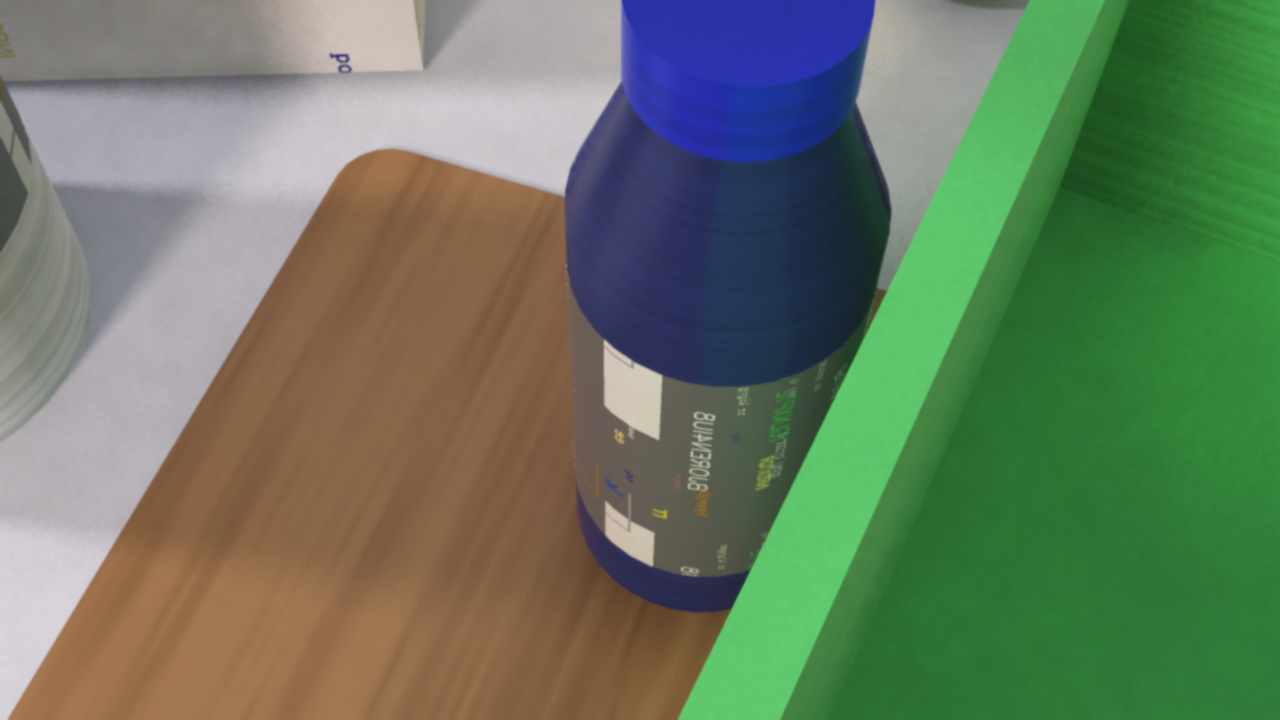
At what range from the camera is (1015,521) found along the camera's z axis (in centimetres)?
28.5

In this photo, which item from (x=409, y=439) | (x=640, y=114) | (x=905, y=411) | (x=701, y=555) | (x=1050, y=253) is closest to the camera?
(x=905, y=411)

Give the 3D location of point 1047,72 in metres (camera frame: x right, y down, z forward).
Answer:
(0.049, -0.034, 0.187)

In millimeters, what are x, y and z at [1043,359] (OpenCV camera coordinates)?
(79, 0, 305)

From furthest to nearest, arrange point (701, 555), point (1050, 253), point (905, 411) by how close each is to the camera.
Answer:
1. point (1050, 253)
2. point (701, 555)
3. point (905, 411)

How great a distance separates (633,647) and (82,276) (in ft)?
0.43

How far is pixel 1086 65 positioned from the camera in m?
0.22

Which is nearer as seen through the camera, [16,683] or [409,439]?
[16,683]

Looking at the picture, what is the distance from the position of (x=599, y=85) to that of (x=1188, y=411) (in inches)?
5.64

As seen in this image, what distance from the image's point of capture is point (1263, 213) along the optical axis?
1.014 feet

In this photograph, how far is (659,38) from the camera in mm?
180

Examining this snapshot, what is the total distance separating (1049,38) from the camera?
0.19 m

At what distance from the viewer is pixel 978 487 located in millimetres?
289

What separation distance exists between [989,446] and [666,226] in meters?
0.12

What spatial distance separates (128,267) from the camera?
0.32m

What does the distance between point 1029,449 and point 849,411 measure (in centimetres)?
14.3

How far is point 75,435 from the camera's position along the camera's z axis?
297mm

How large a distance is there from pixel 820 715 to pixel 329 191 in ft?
0.54

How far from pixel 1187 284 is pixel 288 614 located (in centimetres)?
18.7

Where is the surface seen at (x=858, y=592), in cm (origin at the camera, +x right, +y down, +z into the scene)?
(2.7, 2.8, 19.0)

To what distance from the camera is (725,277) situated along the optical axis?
199mm

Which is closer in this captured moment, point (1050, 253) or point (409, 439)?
point (409, 439)
